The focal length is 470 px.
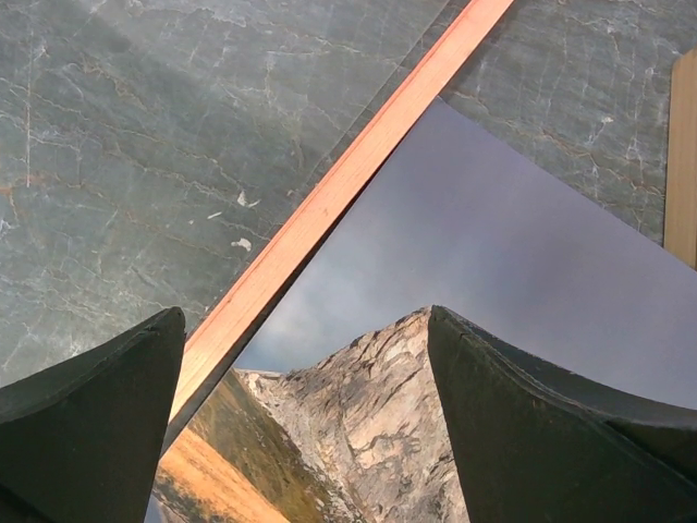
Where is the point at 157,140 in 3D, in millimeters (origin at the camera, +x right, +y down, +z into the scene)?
(-107, -68, 254)

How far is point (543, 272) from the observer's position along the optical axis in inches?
10.03

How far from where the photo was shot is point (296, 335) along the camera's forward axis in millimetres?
239

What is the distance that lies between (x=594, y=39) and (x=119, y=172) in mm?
294

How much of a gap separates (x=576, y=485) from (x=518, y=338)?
18.5 cm

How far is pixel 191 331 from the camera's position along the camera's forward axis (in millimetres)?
243

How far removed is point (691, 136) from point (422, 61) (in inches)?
6.22

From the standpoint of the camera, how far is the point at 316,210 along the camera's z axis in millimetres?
239

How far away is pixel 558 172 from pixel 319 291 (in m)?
0.159

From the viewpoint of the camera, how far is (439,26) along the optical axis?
28.6 centimetres

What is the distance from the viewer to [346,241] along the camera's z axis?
0.814ft

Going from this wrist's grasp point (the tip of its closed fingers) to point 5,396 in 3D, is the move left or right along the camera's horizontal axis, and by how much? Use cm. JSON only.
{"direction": "left", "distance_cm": 4.4}

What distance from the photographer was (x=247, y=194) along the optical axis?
0.843ft

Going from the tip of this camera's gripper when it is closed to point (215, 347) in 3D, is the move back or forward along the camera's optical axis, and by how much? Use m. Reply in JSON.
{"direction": "forward", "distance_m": 0.074}

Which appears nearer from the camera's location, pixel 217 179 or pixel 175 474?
pixel 175 474

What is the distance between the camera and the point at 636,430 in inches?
2.29

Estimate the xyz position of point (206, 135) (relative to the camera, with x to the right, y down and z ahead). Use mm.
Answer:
(-80, -71, 258)

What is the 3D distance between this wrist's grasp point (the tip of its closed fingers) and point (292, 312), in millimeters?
93

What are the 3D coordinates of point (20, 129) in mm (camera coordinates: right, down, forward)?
(-182, -73, 244)

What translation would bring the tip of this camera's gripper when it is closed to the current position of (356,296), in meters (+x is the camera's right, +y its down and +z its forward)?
(0.018, 0.001, 0.095)

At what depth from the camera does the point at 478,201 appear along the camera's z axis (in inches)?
10.22

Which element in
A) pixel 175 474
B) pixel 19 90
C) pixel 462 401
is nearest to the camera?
pixel 462 401

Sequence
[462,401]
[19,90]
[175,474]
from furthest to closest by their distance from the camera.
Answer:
[19,90] → [175,474] → [462,401]

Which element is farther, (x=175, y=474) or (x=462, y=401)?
(x=175, y=474)

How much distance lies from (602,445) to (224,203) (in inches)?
8.78

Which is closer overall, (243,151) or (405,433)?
(405,433)

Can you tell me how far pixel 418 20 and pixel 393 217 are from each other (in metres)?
0.127
